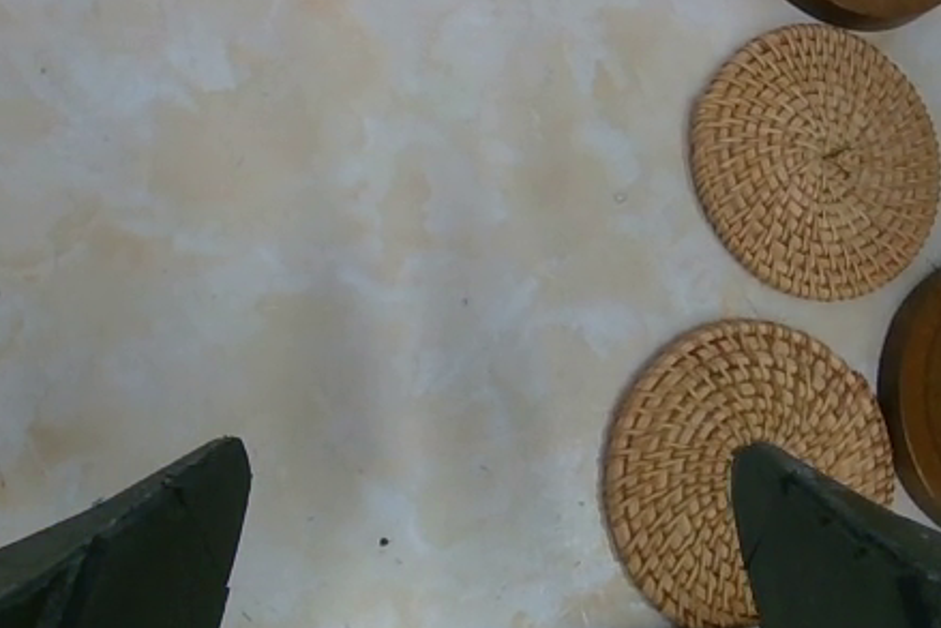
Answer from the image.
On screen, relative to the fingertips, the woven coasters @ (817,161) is higher.
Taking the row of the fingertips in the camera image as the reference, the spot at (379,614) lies below it.
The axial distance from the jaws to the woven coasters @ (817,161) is 6 inches.
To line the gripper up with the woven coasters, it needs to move 4 inches to the right.
